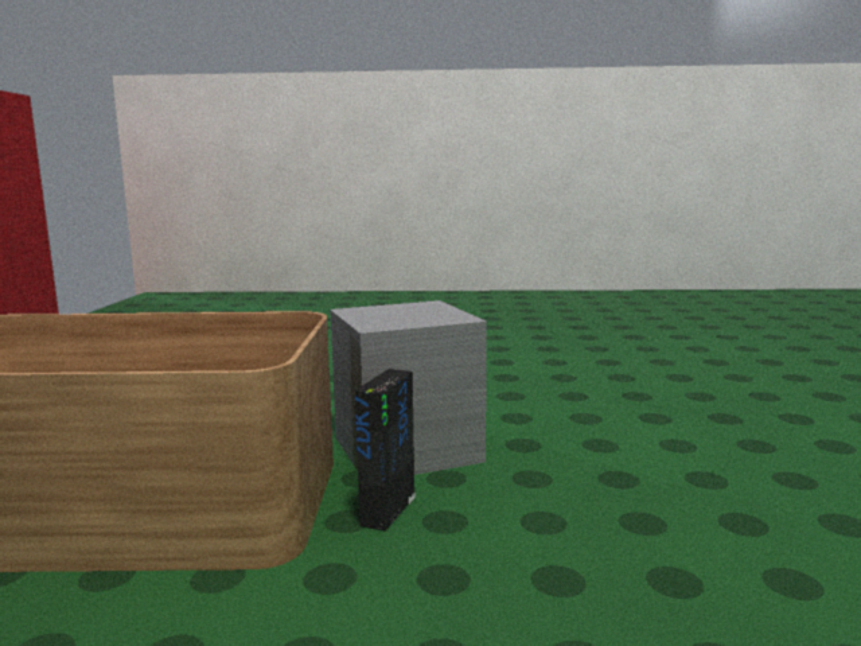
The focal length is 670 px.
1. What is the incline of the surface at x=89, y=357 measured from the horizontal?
90°
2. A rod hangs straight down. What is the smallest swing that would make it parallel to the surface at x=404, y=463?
0°
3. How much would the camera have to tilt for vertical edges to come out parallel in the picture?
12°
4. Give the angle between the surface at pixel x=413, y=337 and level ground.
90°
